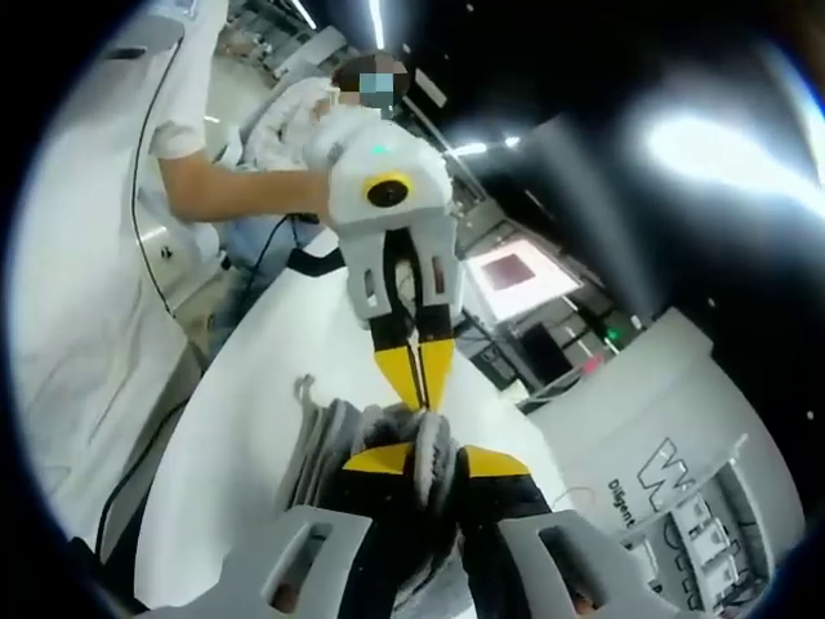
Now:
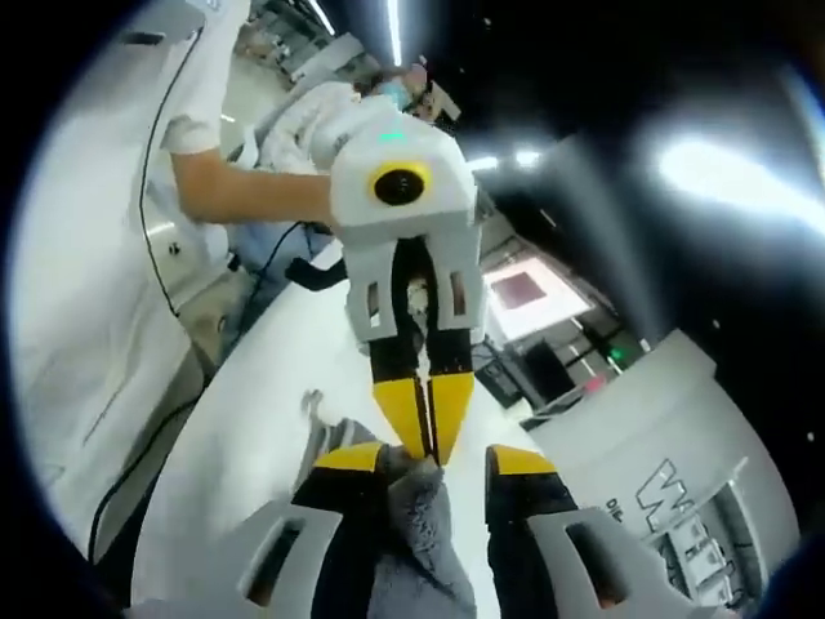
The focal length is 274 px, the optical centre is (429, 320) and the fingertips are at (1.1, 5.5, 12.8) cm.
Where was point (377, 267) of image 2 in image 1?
[370, 255]
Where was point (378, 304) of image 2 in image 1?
[373, 287]
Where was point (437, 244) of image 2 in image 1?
[419, 234]
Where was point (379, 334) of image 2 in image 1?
[377, 312]
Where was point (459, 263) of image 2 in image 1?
[438, 249]
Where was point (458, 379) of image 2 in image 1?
[441, 345]
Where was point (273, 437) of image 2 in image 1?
[267, 423]
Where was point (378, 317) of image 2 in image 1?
[374, 298]
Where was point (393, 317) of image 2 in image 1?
[387, 297]
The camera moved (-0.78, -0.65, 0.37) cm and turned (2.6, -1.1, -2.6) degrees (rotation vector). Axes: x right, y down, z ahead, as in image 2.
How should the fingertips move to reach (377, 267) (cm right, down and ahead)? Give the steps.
Match in image 1: (370, 255)
Lens distortion: too large to triangulate
Depth ≈ 15.1 cm
Right of the camera = (x - centre x) × depth / focal length = (377 - 429) × 15.1 / 274 = -2.9 cm
Down from the camera = (y - centre y) × depth / focal length = (267 - 320) × 15.1 / 274 = -2.9 cm
Offset = (right, down, depth) - fingertips = (-2.9, -2.9, 15.1) - (1.1, 5.5, 12.8) = (-4.0, -8.4, 2.3) cm
Between the fingers? no
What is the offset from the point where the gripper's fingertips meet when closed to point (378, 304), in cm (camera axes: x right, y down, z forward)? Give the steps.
Match in image 1: (373, 287)
Lens distortion: too large to triangulate
Depth ≈ 14.7 cm
Right of the camera = (x - centre x) × depth / focal length = (378 - 429) × 14.7 / 274 = -2.7 cm
Down from the camera = (y - centre y) × depth / focal length = (304 - 320) × 14.7 / 274 = -0.9 cm
Offset = (right, down, depth) - fingertips = (-2.7, -0.9, 14.7) - (1.1, 5.5, 12.8) = (-3.8, -6.4, 1.9) cm
Between the fingers? no
